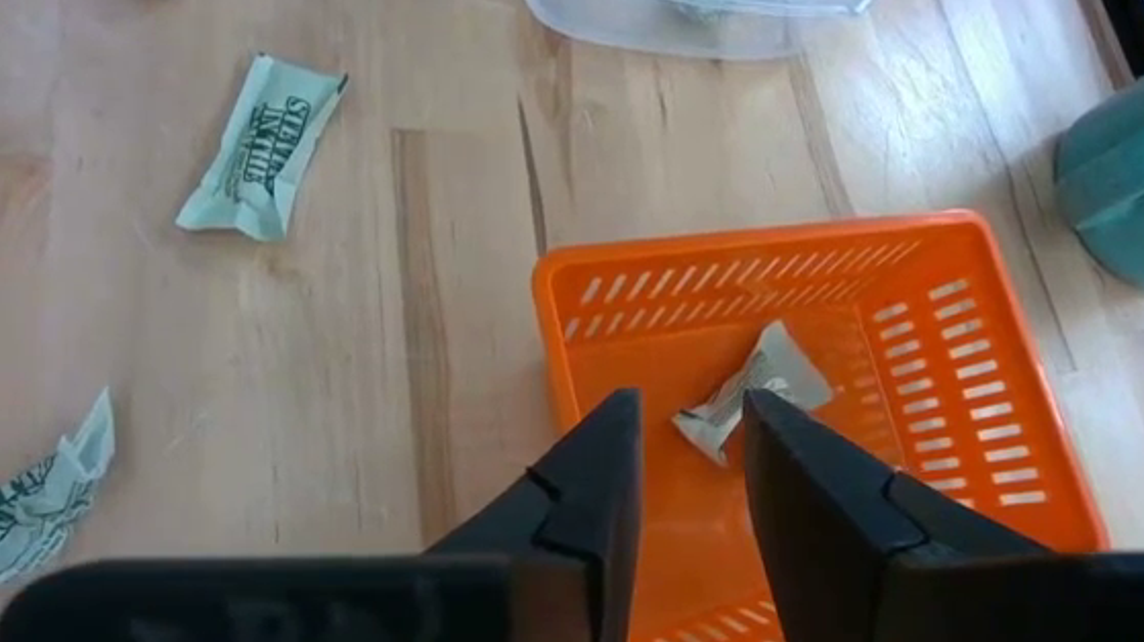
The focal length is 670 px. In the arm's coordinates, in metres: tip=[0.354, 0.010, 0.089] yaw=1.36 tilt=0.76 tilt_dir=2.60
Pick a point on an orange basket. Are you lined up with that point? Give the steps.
Orange basket: at (934, 385)
Where the gripper would land if it went straight down: (579, 486)
Gap right in the picture: about 0.121 m
Gap up in the picture: about 0.036 m
Picture right, in the arm's axes = (cos(yaw), sin(yaw)) = (cos(1.36), sin(1.36)) = (0.209, 0.978)
Picture up, in the arm's axes = (-sin(yaw), cos(yaw)) = (-0.978, 0.209)
Move = gap right * picture right + gap up * picture up = 0.121 * (0.209, 0.978) + 0.036 * (-0.978, 0.209) = (-0.010, 0.126) m
Goal = tip + move = (0.354, 0.010) + (-0.010, 0.126) = (0.344, 0.136) m
Length of the move = sqrt((-0.010)^2 + 0.126^2) = 0.126 m
Lined up (within 0.02 m)? 0.126 >= 0.02, so no
